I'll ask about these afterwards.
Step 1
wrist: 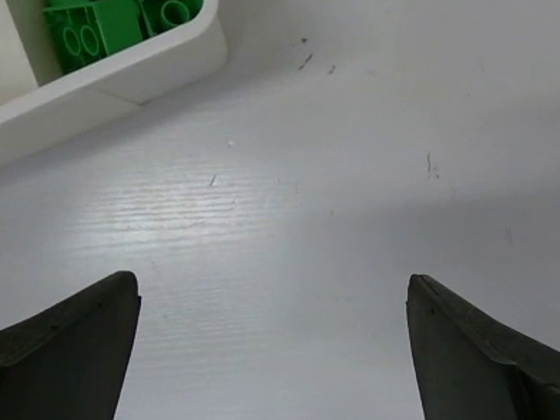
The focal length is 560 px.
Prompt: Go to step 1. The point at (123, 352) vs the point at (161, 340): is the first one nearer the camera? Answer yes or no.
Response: yes

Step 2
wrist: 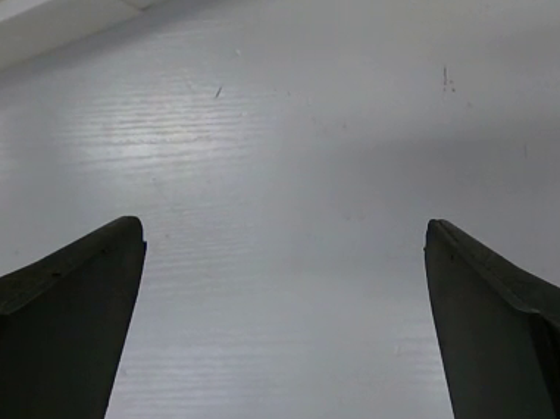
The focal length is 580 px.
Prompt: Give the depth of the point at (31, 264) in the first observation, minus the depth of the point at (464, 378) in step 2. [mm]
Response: 203

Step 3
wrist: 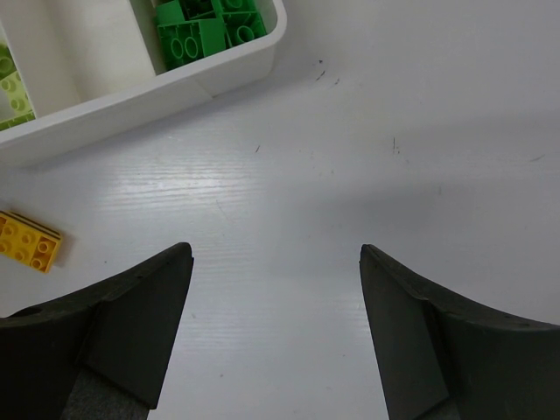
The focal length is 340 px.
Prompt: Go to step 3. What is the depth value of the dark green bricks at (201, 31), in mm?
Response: 212

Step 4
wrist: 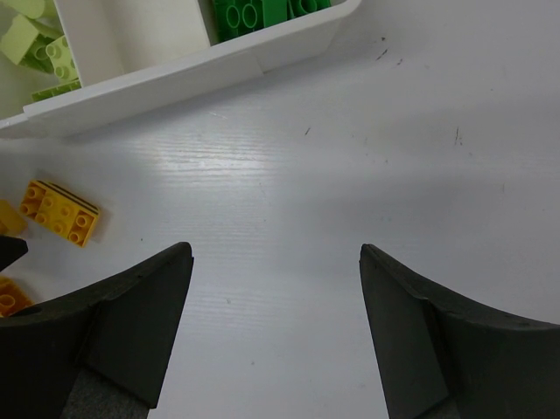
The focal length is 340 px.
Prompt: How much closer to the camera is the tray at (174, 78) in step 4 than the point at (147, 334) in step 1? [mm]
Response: 114

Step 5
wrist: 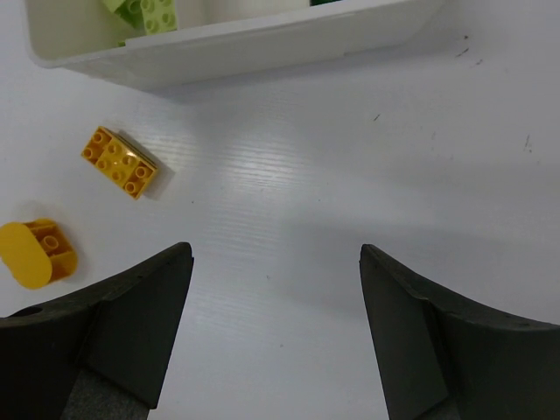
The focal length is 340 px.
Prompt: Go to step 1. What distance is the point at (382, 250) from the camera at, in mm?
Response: 298

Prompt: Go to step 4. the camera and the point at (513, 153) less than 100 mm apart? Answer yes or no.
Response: no

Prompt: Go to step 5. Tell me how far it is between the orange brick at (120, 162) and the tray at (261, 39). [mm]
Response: 160

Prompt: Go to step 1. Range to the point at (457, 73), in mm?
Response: 290

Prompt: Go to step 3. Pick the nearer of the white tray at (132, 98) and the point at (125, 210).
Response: white tray at (132, 98)

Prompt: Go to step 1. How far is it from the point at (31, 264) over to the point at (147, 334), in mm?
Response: 78

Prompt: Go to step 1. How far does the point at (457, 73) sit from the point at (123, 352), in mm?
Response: 227

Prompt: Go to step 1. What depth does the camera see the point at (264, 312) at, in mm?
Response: 306

